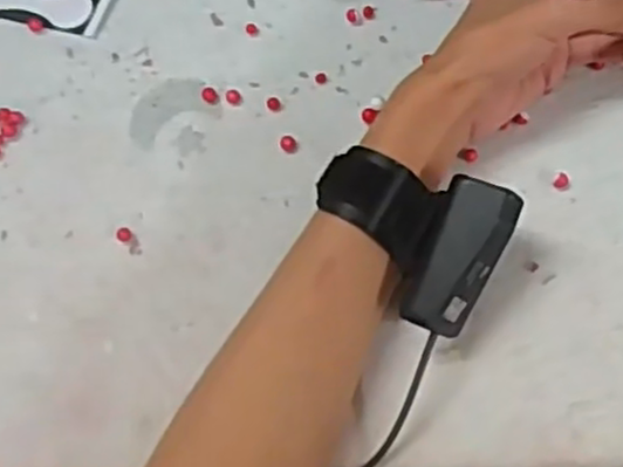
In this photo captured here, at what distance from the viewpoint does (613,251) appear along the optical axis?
40.3 centimetres

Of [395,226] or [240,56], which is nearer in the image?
[395,226]

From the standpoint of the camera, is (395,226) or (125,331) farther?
(125,331)

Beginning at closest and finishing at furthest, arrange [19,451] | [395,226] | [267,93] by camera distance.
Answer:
[395,226], [19,451], [267,93]

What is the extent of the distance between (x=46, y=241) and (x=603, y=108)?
30.1 centimetres

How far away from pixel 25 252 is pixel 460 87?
23.8cm

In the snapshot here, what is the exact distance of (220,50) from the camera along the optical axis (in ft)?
1.588

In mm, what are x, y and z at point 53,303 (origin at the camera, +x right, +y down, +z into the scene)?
(-123, 33, 445)

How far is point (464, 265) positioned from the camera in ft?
1.200

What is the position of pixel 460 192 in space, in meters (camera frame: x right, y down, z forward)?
(0.068, -0.018, 0.372)

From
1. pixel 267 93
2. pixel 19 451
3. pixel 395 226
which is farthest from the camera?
pixel 267 93

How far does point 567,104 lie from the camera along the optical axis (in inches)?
17.29

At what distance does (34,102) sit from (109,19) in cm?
6.4

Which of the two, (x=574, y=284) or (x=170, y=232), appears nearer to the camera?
(x=574, y=284)

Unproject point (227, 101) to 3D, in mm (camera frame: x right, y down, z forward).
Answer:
(-45, -74, 472)

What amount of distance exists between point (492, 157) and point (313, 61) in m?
0.119

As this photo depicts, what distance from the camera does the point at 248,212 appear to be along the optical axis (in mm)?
446

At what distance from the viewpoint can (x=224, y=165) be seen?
0.460 metres

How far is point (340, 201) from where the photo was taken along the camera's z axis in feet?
1.254

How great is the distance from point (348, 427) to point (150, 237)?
0.143 metres

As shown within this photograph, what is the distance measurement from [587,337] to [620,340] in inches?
0.62

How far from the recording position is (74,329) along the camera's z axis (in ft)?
1.438

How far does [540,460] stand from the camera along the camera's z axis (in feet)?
1.240
